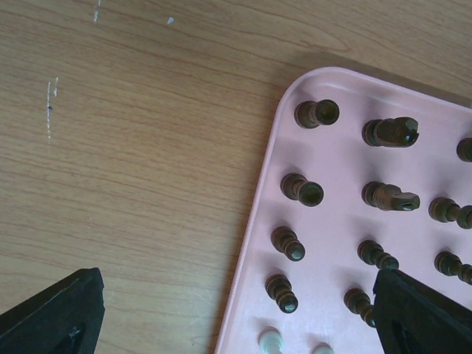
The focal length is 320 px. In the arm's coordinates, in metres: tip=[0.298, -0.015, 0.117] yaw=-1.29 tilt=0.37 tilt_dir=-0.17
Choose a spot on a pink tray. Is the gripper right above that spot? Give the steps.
Pink tray: pixel (332, 154)
Spot straight below the gripper: (210, 211)
Offset right in the image: about 0.076 m
Offset up in the image: about 0.034 m
Image right, in the arm's axes = (cos(yaw), sin(yaw)) = (cos(-1.29), sin(-1.29)) = (0.277, -0.961)
Image up, in the arm's axes = (-sin(yaw), cos(yaw)) = (0.961, 0.277)
Move = offset right * image right + offset up * image up = 0.076 * (0.277, -0.961) + 0.034 * (0.961, 0.277) = (0.054, -0.064) m
Goal = tip + move = (0.298, -0.015) + (0.054, -0.064) = (0.352, -0.079) m
Length of the move = sqrt(0.054^2 + (-0.064)^2) = 0.084 m
Lined up (within 0.02 m)? 0.084 >= 0.02, so no
